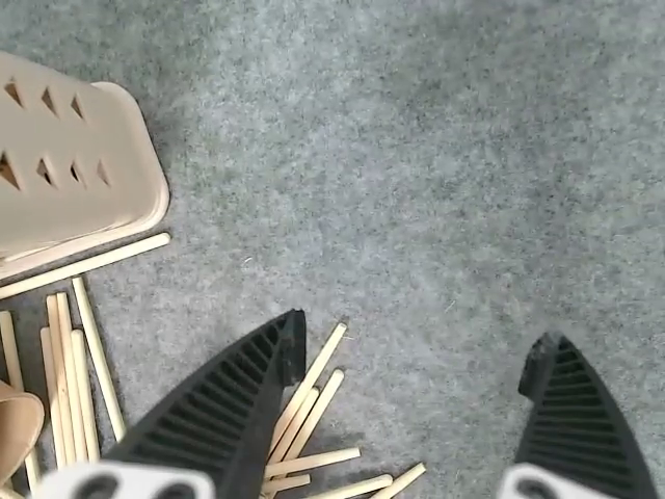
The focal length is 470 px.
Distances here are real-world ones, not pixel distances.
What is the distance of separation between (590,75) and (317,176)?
0.128 metres

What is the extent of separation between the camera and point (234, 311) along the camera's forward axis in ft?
0.772

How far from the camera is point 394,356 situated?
0.760 ft

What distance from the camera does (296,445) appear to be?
24.0 centimetres

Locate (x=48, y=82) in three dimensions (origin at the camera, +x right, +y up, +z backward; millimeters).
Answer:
(-104, 59, -165)

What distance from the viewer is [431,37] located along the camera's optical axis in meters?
0.207

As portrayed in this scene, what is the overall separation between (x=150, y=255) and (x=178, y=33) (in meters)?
0.106

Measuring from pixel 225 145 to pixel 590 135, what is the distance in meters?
0.166

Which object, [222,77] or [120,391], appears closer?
[222,77]

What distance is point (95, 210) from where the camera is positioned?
0.178m

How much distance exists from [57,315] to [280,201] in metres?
0.130

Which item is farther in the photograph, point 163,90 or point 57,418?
point 57,418

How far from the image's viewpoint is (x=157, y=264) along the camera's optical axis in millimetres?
235

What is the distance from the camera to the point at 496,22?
204mm

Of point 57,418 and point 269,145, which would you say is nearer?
point 269,145

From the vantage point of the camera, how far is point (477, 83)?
0.683 feet

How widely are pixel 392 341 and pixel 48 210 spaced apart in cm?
15.4

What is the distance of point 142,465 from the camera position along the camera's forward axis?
74mm

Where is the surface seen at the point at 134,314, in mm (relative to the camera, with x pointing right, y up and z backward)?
(-107, -33, -241)

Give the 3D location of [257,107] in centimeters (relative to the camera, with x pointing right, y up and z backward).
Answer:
(-4.0, 6.6, -21.9)

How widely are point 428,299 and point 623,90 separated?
0.125 meters
